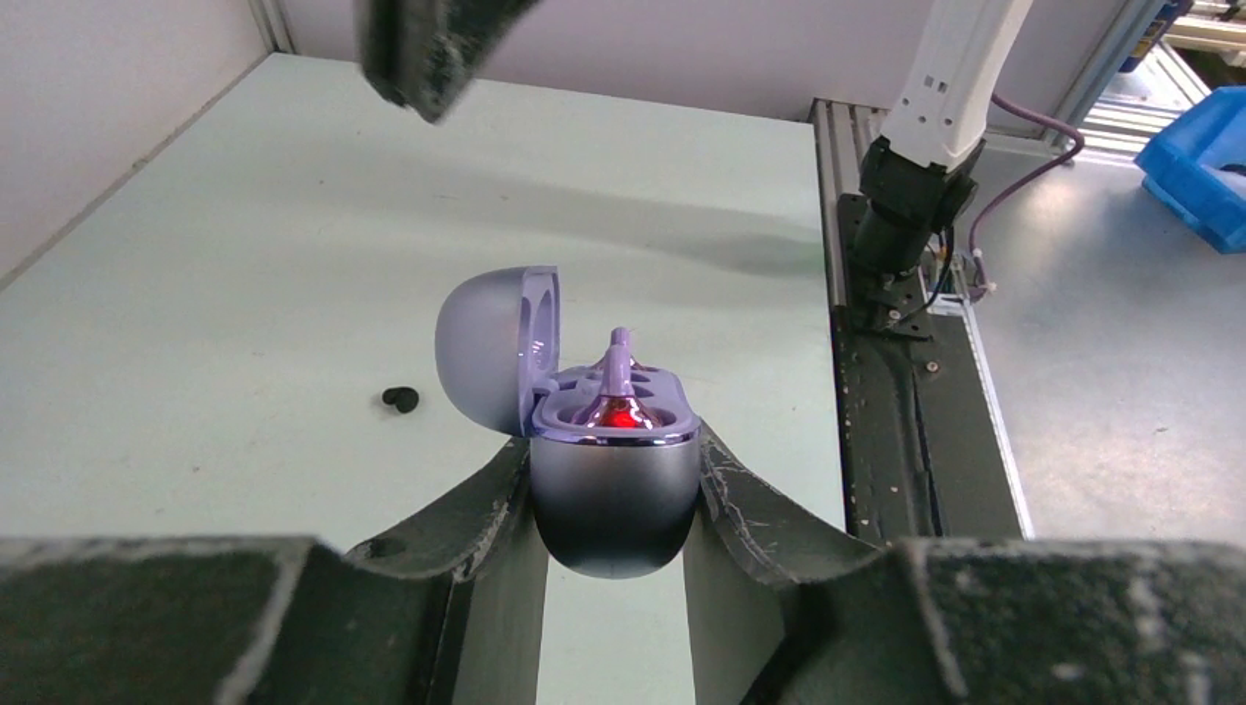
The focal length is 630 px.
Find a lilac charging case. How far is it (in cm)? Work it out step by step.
Position in the image: (616, 476)
Edges: (488, 273), (673, 556)
Apparent size = sqrt((673 - 488)^2 + (556 - 273)^2) = 338 px
True size ≈ 5.4 cm
Distance from the camera = focal length * true size / apparent size = 630 * 5.4 / 338 = 10.1 cm
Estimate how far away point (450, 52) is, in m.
0.115
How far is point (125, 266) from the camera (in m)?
0.558
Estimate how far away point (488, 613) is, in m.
0.078
